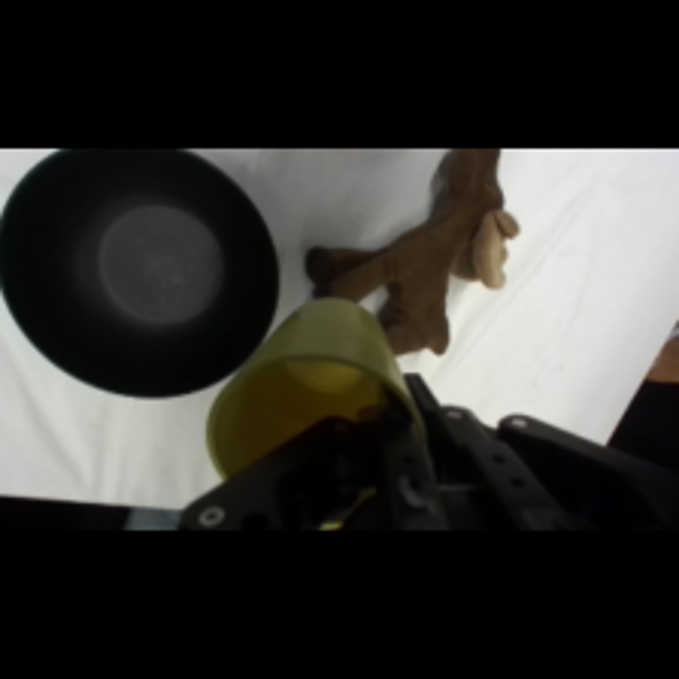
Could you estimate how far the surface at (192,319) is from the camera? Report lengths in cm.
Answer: 31.4 centimetres
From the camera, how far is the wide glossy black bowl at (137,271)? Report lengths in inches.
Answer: 11.5 inches
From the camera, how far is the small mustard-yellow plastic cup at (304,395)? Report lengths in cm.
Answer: 19.1 centimetres
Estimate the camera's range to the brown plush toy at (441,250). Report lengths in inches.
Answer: 11.8 inches
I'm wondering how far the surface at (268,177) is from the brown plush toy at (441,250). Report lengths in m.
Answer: 0.153 metres
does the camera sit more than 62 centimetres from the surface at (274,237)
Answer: no
